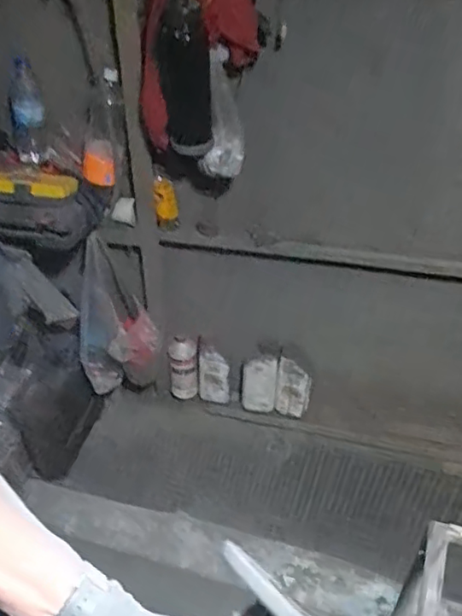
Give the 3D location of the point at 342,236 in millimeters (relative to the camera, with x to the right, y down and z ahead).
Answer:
(251, -160, 1343)

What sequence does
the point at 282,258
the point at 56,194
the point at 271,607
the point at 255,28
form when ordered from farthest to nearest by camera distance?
the point at 282,258
the point at 56,194
the point at 255,28
the point at 271,607

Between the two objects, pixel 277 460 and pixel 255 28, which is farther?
pixel 277 460

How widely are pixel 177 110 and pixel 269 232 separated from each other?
361mm

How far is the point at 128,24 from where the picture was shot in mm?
1140

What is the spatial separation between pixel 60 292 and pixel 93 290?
0.288 feet

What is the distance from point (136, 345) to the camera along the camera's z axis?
1.44 m

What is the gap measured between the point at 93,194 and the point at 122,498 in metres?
0.77

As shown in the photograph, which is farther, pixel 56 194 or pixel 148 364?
pixel 148 364

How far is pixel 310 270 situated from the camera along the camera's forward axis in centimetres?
139.9

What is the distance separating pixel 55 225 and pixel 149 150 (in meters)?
0.26

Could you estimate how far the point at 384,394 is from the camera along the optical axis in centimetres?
160.8

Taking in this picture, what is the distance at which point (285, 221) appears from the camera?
52.54 inches

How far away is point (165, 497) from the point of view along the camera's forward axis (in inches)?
58.62

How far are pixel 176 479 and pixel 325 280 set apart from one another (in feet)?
2.12

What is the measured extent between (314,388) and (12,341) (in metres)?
0.83

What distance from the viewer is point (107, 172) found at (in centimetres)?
130.6

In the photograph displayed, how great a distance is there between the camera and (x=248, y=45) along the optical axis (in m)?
1.11

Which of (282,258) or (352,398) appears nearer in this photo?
(282,258)

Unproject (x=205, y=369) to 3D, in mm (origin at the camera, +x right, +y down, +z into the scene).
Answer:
(-70, 167, 1565)

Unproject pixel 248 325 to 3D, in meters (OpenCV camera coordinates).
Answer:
(0.045, 0.046, 1.515)

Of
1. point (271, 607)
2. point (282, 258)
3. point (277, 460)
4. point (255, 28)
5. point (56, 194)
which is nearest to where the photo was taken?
point (271, 607)

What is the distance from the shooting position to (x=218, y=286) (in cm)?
149.0
